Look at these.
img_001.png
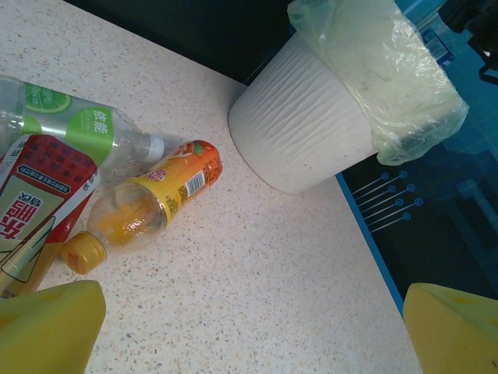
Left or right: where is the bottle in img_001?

Left.

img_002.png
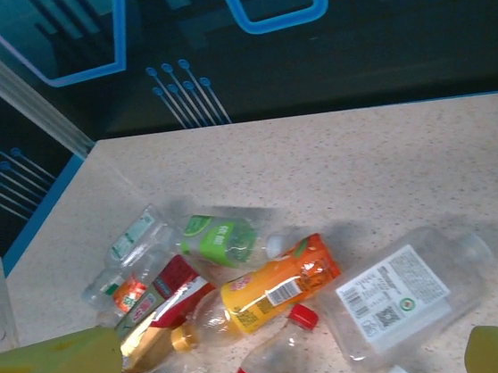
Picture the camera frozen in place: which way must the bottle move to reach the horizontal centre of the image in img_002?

Left.

